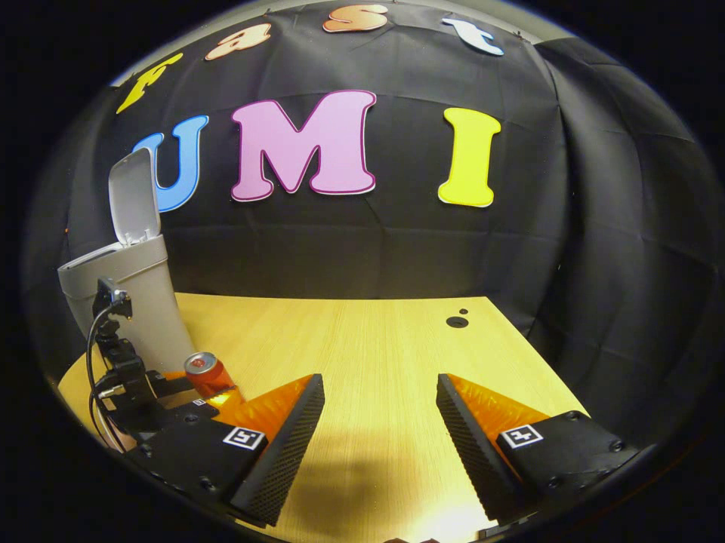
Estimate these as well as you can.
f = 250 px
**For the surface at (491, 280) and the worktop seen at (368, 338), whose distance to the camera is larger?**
surface at (491, 280)

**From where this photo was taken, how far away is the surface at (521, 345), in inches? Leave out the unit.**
17.8

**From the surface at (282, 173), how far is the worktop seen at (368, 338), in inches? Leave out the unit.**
18.6

